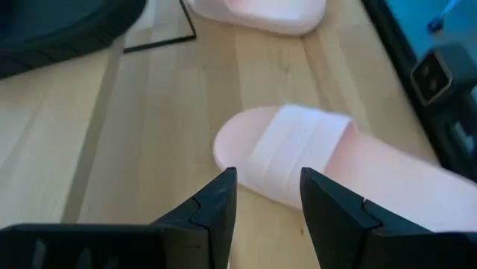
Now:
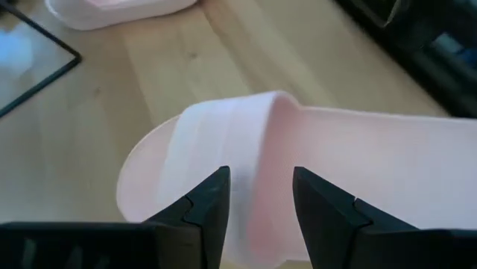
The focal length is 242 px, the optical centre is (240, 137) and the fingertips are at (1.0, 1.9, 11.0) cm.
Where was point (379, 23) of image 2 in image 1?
[423, 101]
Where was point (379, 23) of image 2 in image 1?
[423, 101]
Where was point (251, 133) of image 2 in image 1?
[328, 142]
